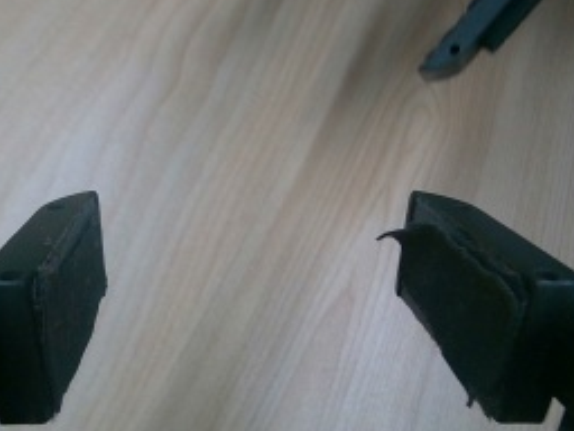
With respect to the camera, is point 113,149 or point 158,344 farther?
point 113,149

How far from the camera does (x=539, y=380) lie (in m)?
0.077

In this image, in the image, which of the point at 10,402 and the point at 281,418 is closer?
the point at 10,402

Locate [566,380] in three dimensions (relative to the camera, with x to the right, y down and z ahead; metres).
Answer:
(0.040, 0.024, 0.076)

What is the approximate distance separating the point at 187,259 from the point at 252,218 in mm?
32

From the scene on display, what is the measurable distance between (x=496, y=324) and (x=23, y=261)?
0.235 ft

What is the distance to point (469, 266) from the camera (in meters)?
0.084

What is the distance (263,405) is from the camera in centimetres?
17.0

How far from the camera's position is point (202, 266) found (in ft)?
0.619

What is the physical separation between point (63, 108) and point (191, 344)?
121 mm

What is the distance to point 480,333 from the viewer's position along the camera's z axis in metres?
0.081

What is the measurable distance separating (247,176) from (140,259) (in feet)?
0.193

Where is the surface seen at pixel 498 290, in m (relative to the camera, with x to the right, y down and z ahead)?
(0.031, 0.011, 0.078)

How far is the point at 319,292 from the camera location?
193 mm

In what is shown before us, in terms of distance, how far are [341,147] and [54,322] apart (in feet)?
0.579

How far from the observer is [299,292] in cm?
19.2

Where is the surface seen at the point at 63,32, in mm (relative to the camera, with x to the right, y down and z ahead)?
(-109, -90, 228)

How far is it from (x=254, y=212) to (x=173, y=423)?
88mm

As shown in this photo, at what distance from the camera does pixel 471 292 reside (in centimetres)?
8.3

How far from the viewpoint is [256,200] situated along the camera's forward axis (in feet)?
0.678

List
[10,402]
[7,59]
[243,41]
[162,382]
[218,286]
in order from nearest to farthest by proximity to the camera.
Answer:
[10,402]
[162,382]
[218,286]
[7,59]
[243,41]

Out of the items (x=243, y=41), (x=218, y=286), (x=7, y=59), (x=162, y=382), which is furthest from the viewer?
(x=243, y=41)

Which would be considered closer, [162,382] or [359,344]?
[162,382]
